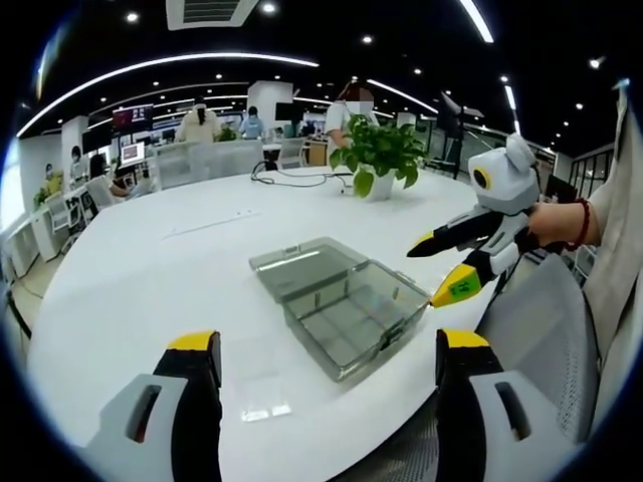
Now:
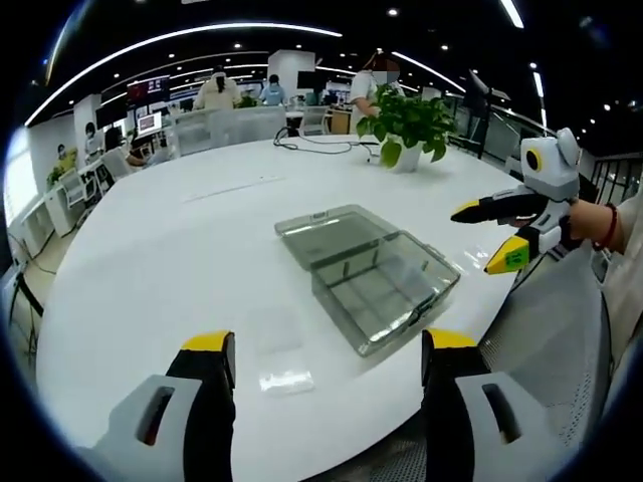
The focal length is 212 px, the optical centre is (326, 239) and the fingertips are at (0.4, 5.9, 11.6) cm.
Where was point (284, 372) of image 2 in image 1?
[262, 399]
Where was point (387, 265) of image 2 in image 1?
[358, 294]
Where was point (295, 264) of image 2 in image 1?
[268, 297]
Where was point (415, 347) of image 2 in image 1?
[388, 371]
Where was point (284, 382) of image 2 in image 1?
[263, 407]
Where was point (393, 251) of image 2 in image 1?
[363, 280]
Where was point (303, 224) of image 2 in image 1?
[277, 259]
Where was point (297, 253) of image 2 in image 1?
[270, 287]
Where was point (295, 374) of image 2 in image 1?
[273, 400]
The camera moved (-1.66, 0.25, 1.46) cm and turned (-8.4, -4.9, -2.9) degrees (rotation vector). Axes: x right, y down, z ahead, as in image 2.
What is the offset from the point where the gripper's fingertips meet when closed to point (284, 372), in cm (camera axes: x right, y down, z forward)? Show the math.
Match in image 1: (262, 399)
Lens distortion: too large to triangulate
Estimated depth ≈ 17.8 cm
Right of the camera ≈ -4.2 cm
Down from the camera ≈ 13.2 cm
From the fingertips = (right, down, depth) - fingertips = (-4.2, 13.2, 17.8) - (0.4, 5.9, 11.6) = (-4.6, 7.3, 6.2) cm
Would closing now pinch that exact spot? no
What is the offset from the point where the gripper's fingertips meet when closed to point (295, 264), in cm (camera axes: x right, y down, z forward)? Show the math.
Match in image 1: (268, 297)
Lens distortion: small
Without the rotation = (268, 297) rotated by (8.4, 4.9, 2.9) degrees = (286, 261)
Parallax in x = 286 - 295 = -9 px, too small to triangulate
Estimated depth ≈ 30.3 cm
Right of the camera = (x - centre x) · depth / focal length = (295 - 326) · 30.3 / 212 = -4.4 cm
Down from the camera = (y - centre y) · depth / focal length = (264 - 239) · 30.3 / 212 = 3.6 cm
From the fingertips = (right, down, depth) - fingertips = (-4.4, 3.6, 30.3) - (0.4, 5.9, 11.6) = (-4.8, -2.3, 18.7) cm
Would closing now pinch that exact spot? no
